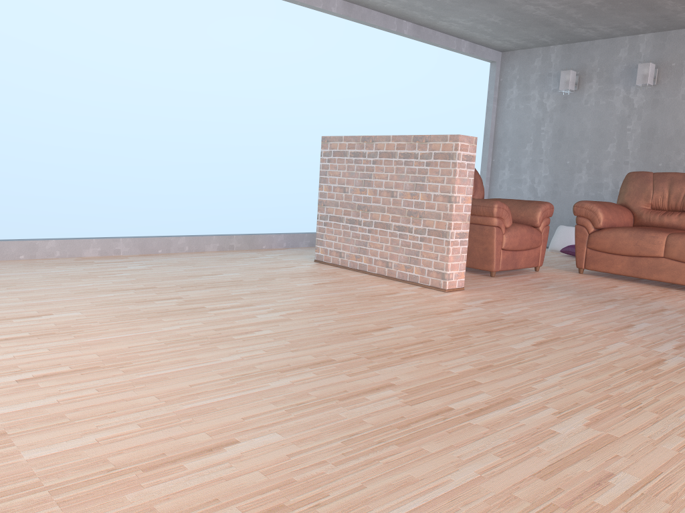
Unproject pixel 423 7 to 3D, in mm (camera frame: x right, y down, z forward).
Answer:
(819, -2511, 5978)

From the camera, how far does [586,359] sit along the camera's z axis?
2.63 metres

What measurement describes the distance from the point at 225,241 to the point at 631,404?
394 cm

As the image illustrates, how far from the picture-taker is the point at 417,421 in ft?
6.04

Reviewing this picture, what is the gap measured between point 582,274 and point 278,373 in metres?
3.94

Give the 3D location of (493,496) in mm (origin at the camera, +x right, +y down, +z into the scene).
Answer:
(363, 578, 1426)

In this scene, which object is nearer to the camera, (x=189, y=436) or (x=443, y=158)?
(x=189, y=436)

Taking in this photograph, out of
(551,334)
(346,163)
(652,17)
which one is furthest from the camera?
(652,17)

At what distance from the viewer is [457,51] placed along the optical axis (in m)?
7.26

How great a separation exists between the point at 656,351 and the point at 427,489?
192 centimetres

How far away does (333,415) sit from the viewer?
1.85m

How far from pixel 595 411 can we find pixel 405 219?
2426 millimetres

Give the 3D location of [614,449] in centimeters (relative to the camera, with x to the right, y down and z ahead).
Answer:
(79, 56, 173)

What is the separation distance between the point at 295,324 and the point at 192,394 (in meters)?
1.01

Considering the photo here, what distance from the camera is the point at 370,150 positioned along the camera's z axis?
451cm

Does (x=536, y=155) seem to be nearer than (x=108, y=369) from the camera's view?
No

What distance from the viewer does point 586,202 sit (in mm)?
5248

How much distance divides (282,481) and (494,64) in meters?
7.34

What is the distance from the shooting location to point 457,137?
390 centimetres

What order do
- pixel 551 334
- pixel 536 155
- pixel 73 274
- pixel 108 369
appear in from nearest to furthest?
pixel 108 369 < pixel 551 334 < pixel 73 274 < pixel 536 155

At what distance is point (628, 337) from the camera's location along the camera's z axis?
3.08m

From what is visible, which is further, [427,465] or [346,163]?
[346,163]

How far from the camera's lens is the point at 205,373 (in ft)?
7.06
